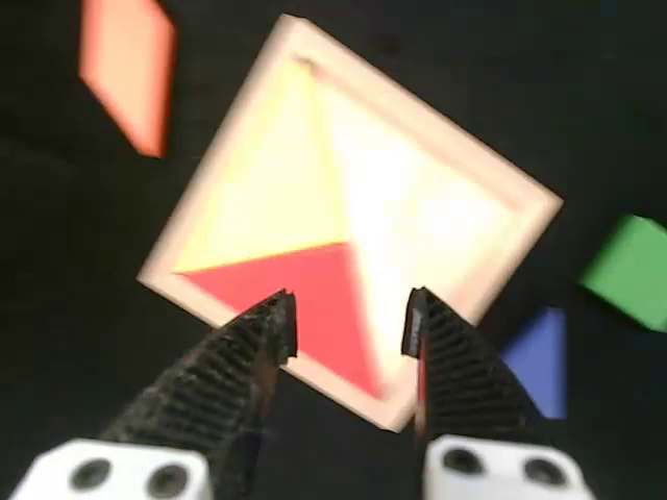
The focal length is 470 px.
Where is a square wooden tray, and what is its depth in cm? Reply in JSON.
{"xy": [524, 216], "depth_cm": 19.8}
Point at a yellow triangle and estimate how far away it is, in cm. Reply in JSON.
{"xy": [267, 199], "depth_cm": 19.4}
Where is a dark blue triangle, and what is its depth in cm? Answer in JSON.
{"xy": [541, 359], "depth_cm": 20.6}
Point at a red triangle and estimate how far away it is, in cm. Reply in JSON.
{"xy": [313, 292], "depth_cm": 20.2}
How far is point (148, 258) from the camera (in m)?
0.200
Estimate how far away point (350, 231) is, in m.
0.200
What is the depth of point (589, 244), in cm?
20.2
